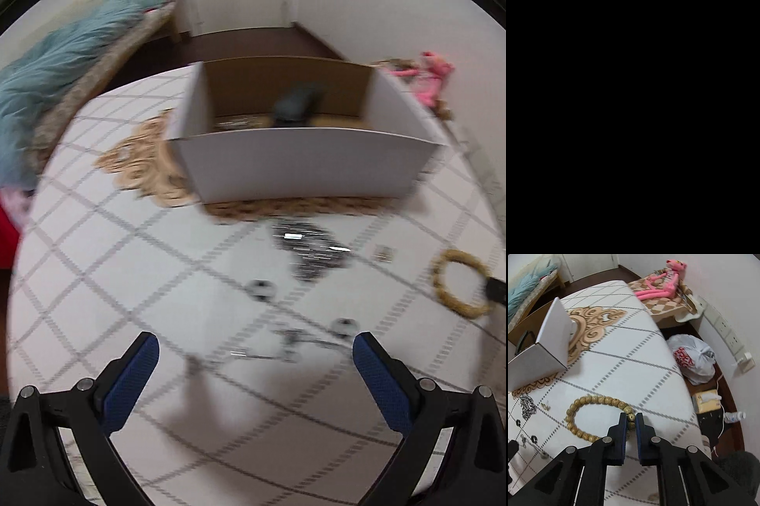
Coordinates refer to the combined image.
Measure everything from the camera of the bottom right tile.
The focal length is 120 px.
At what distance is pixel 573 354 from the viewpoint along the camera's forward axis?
6.73 inches

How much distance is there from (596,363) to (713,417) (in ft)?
1.95

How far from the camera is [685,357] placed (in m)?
0.45

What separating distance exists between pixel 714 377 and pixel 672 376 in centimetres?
57.7

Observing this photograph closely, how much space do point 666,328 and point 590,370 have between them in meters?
0.67

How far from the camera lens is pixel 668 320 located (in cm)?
55.2

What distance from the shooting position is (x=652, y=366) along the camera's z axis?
0.498 feet

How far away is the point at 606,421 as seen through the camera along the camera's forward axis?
0.13 m

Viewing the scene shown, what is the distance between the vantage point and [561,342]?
0.15 m

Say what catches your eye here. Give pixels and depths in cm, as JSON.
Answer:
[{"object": "patterned table", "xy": [632, 355], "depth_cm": 16.0}]

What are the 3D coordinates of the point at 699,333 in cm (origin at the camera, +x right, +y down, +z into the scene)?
(39.3, -28.1, 60.3)

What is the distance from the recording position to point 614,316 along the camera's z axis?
0.642 ft

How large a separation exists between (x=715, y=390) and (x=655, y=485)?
0.54 metres

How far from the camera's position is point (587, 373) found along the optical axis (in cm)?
15.6

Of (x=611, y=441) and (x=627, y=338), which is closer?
(x=611, y=441)

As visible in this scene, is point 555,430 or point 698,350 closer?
point 555,430

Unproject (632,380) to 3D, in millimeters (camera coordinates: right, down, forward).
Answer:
(-2, 1, 147)
